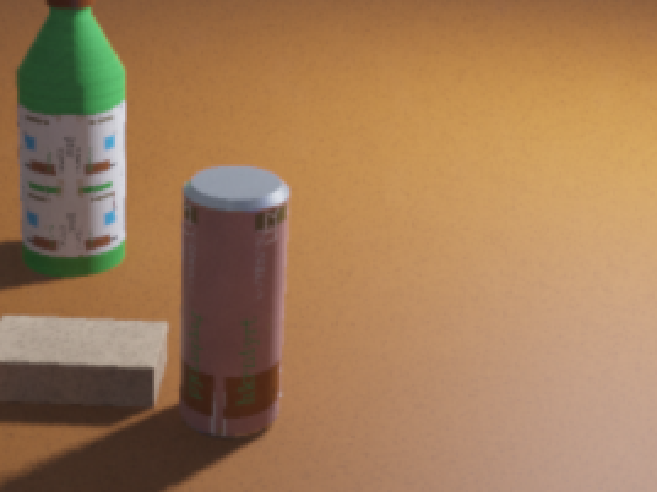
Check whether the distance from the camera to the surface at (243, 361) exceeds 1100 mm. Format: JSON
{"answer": false}
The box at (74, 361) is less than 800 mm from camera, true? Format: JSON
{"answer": true}
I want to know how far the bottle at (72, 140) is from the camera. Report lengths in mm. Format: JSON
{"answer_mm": 723}
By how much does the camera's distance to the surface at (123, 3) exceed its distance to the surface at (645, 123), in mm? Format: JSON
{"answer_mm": 342}
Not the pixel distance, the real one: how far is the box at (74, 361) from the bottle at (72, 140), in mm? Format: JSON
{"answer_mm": 165}
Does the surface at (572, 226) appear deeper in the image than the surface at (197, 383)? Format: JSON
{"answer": true}
